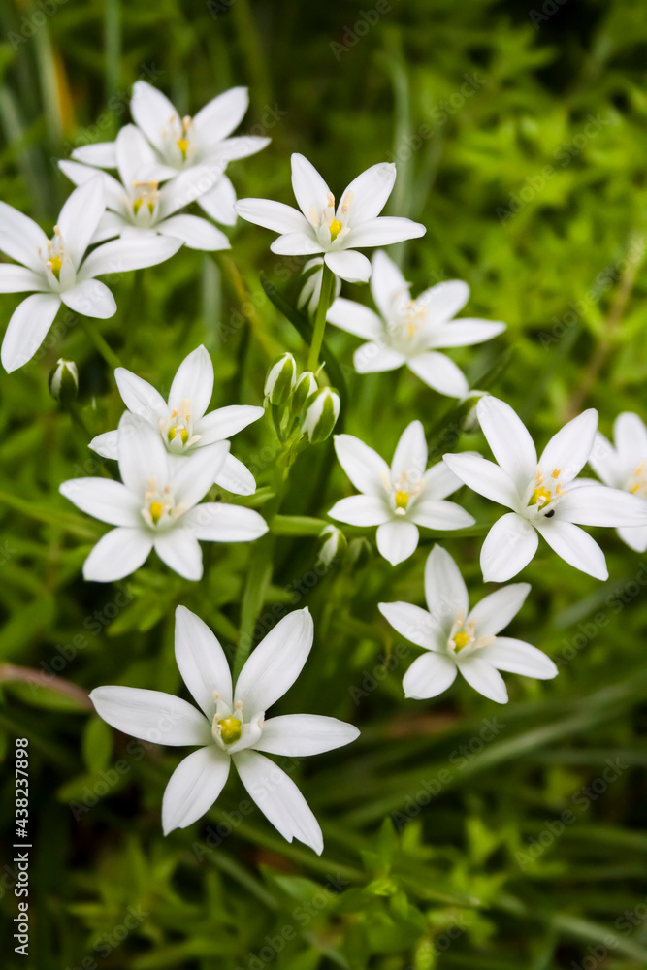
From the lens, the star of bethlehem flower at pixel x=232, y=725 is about twenty centimetres away.
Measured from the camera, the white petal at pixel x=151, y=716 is nineteen centimetres away.
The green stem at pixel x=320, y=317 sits twenty-one centimetres from the camera.
